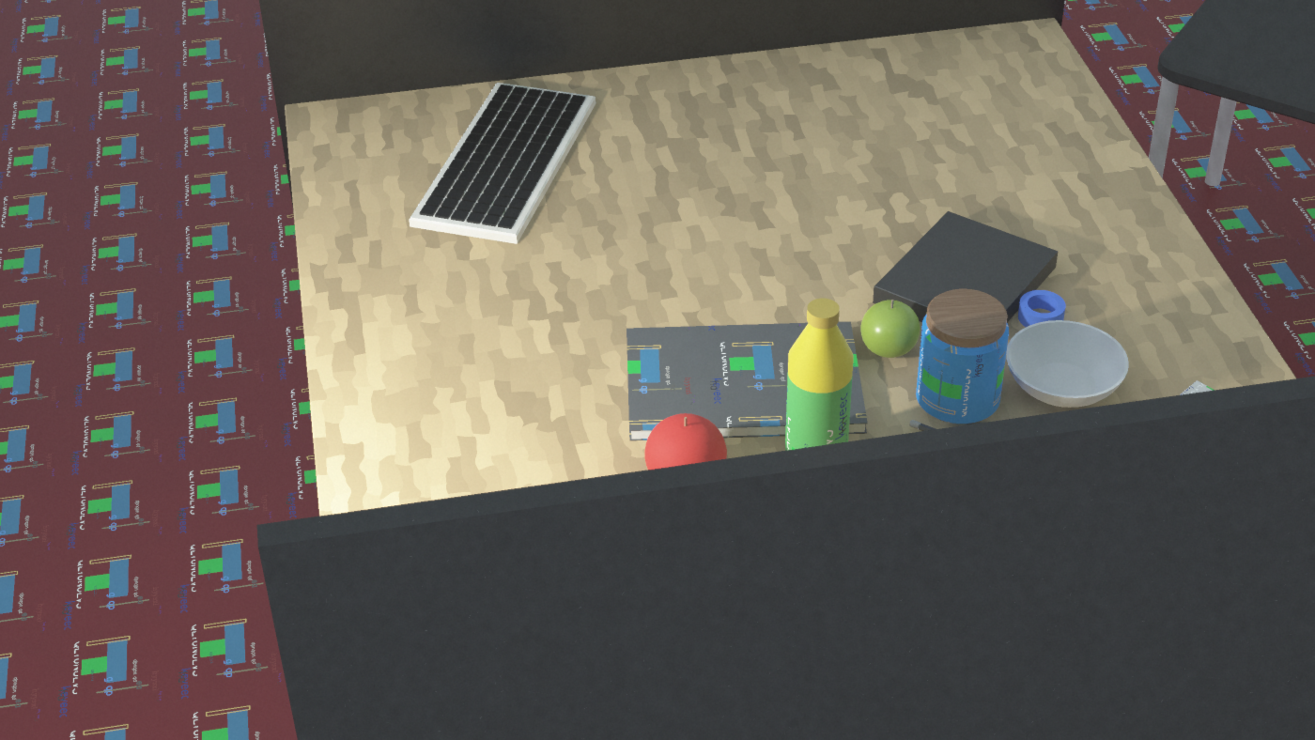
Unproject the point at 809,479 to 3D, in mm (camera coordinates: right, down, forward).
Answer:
(98, 71, 1292)

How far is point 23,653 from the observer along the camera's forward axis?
2.878 meters

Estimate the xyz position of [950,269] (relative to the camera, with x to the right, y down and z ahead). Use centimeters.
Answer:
(31.9, -11.0, 217.8)

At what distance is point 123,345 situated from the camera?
3410mm

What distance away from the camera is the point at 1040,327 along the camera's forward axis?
82.01 inches

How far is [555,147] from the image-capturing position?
7.815 feet

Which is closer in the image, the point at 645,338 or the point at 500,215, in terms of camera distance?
the point at 645,338

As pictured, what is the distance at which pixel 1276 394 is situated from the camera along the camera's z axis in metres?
1.334

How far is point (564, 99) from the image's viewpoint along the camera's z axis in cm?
246.4

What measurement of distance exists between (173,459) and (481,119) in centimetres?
104.1

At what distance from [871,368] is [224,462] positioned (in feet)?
4.695

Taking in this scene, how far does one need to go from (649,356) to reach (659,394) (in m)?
0.062

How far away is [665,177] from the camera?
2.361 metres

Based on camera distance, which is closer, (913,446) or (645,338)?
(913,446)

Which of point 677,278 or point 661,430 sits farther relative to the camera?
point 677,278

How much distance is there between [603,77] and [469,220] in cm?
35.9

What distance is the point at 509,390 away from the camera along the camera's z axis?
6.798ft
